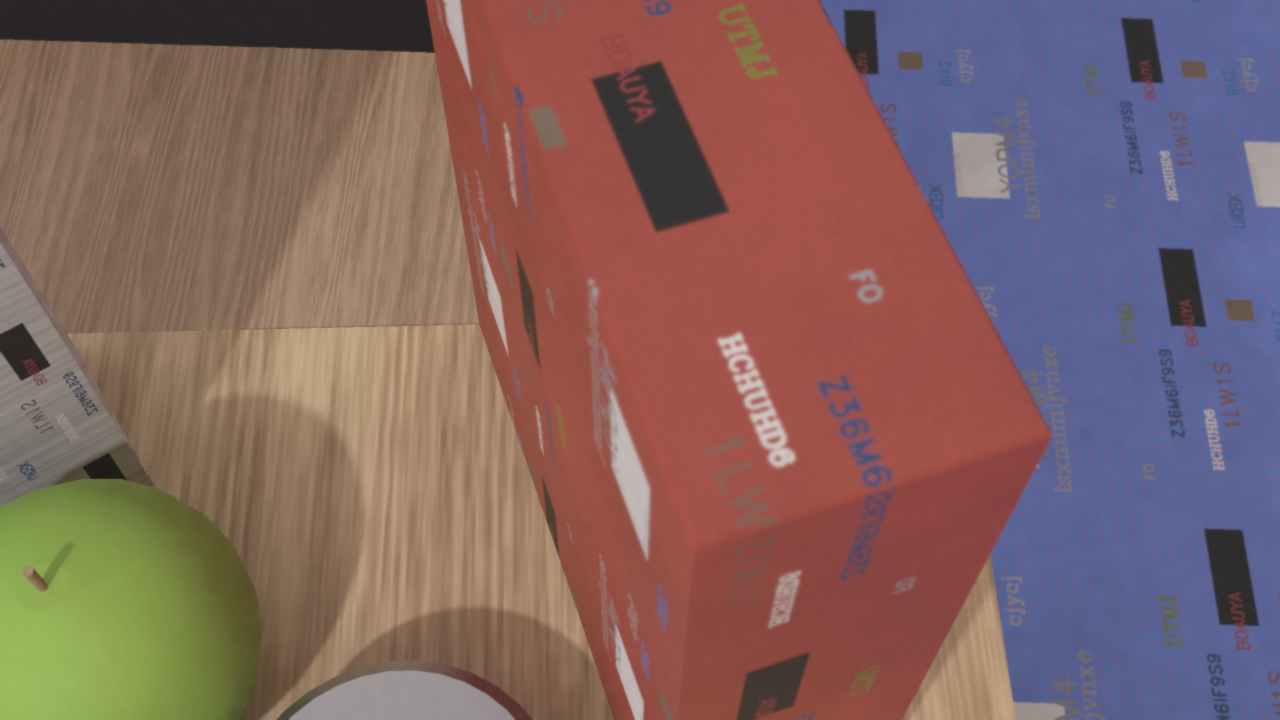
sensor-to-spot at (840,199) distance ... 9.8 in
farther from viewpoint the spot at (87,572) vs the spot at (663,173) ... The spot at (87,572)
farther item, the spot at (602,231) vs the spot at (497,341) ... The spot at (497,341)
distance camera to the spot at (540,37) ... 10.4 in
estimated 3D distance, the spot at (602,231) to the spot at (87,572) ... 7.3 in
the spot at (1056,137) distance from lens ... 53.6 in
